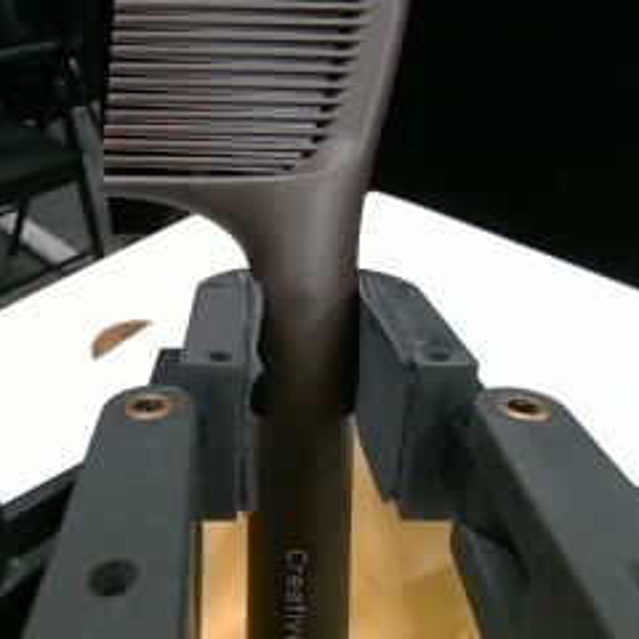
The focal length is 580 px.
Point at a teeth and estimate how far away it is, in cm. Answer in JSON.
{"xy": [230, 67], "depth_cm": 9.9}
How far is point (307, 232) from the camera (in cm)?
9.8
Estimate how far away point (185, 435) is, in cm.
6.9
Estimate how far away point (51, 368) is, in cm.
32.2
